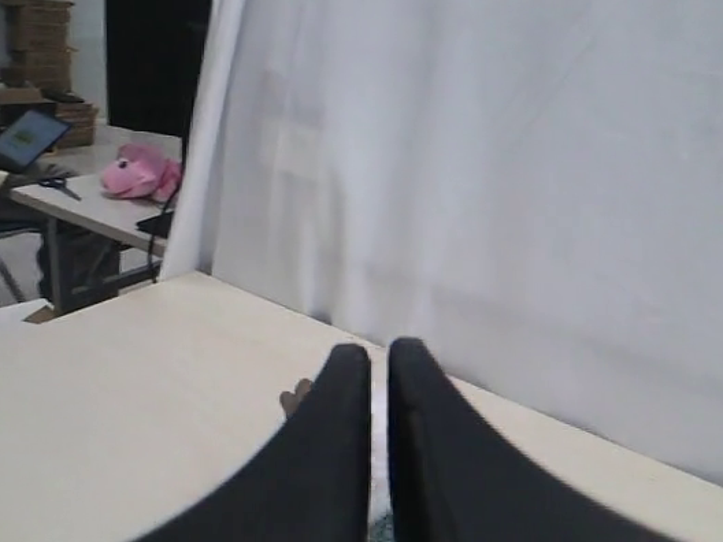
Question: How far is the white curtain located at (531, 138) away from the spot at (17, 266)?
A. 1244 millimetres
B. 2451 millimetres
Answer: B. 2451 millimetres

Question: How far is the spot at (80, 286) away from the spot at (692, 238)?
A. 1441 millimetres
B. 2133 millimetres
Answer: A. 1441 millimetres

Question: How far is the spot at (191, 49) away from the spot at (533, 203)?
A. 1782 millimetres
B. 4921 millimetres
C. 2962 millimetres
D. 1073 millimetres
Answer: D. 1073 millimetres

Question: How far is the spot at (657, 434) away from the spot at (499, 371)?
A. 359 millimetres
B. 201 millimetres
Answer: B. 201 millimetres

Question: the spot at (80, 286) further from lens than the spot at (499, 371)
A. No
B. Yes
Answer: B. Yes

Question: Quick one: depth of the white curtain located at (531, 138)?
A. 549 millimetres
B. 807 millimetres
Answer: B. 807 millimetres

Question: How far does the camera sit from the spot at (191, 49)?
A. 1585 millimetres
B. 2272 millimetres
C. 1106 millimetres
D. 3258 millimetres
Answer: A. 1585 millimetres

